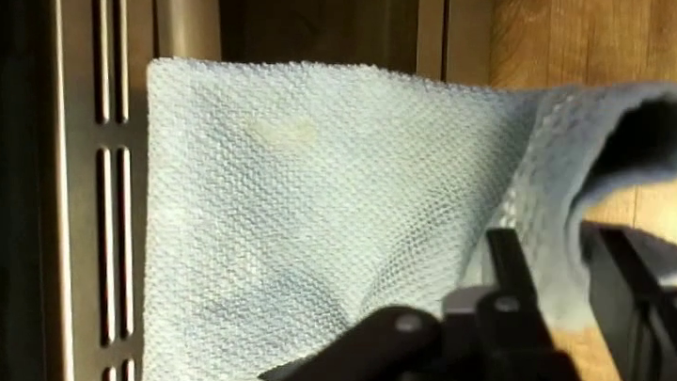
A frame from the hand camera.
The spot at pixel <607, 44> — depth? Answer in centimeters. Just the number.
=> 102.7
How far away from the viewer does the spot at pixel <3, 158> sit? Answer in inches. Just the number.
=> 13.5
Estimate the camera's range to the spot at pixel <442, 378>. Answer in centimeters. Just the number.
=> 11.5
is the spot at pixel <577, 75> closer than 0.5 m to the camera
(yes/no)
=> no
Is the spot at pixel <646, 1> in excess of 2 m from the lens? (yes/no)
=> no
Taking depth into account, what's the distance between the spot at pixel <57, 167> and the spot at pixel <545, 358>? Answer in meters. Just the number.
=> 0.312
